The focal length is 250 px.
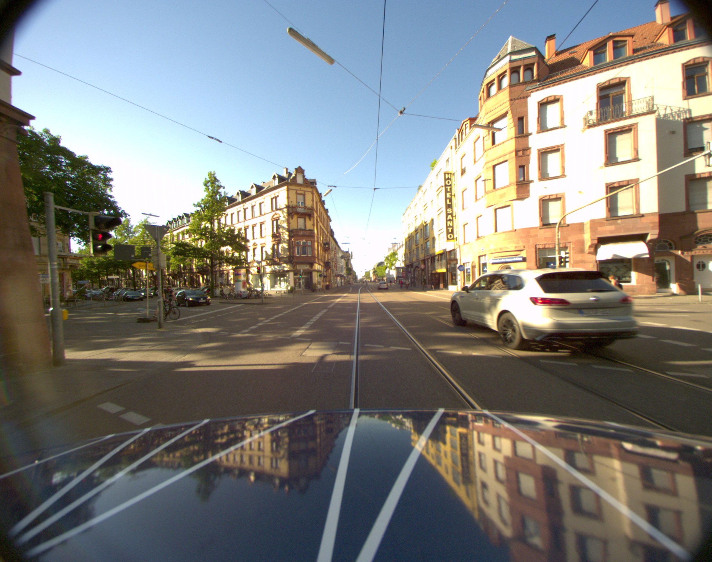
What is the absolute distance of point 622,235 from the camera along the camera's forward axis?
53.0ft

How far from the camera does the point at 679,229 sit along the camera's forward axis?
15.7 metres

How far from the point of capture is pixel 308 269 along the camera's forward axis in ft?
125

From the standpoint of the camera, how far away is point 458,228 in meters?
27.5

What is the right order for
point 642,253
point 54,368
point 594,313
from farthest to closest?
point 642,253
point 54,368
point 594,313

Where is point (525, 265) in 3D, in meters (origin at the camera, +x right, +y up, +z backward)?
(12.84, 1.40, -19.07)

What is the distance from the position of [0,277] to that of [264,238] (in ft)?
126

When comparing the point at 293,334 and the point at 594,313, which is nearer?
the point at 594,313

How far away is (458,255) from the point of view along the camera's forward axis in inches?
1100

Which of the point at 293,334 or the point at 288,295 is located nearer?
the point at 293,334

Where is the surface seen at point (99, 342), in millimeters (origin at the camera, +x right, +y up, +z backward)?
(-8344, -1898, -8090)

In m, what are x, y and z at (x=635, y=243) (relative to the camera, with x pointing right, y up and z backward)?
(18.02, 2.61, -16.21)

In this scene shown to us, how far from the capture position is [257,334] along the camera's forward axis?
8.68 meters

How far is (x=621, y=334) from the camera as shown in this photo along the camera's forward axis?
10.8 feet

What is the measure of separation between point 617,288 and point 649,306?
42 cm

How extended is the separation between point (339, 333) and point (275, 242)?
111 feet

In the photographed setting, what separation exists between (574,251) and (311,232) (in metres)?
30.1

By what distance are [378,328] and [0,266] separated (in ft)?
27.7

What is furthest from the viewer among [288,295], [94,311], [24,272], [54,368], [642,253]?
[288,295]

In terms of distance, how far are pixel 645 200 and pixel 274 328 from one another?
23.2 meters

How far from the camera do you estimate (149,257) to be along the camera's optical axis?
972cm

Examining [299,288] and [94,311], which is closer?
[94,311]

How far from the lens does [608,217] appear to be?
16.4 meters
